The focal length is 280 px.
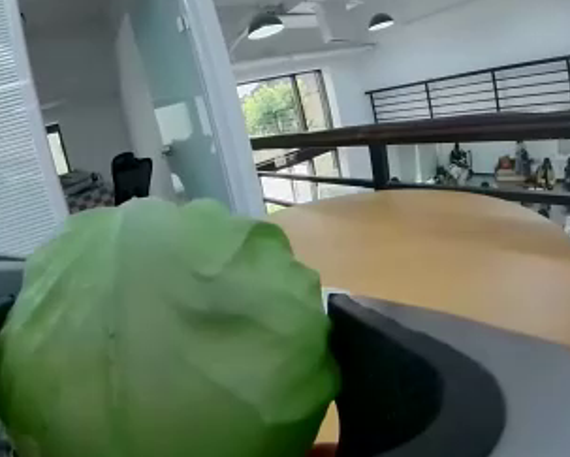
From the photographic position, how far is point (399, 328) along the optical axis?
0.103 metres

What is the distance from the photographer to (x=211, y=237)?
0.106 meters

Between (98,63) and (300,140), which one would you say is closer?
(300,140)

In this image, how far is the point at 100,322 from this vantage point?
8.0 cm

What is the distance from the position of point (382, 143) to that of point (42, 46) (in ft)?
14.133

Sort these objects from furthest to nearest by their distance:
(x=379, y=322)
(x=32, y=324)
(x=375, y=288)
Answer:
1. (x=375, y=288)
2. (x=379, y=322)
3. (x=32, y=324)

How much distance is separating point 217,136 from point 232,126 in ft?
0.328

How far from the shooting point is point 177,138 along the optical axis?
74.76 inches

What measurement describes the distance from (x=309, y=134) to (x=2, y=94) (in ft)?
4.946

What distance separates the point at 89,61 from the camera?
2896 millimetres

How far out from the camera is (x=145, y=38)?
5.514 ft

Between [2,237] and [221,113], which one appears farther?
[221,113]

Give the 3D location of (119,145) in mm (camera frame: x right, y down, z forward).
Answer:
(-2473, -1215, 3687)

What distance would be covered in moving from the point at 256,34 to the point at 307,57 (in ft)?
10.289

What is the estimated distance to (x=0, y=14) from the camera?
1.888 ft

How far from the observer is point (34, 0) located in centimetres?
165.8

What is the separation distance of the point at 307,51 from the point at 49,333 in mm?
6799

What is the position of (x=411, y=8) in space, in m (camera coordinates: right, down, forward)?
(3.244, -4.516, 5.436)

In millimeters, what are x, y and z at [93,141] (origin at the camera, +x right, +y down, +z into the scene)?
(-2786, -1218, 3398)

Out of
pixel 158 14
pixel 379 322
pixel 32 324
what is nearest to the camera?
pixel 32 324

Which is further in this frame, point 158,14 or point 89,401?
point 158,14

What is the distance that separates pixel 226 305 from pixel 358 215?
942 mm

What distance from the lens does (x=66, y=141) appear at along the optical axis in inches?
123.41
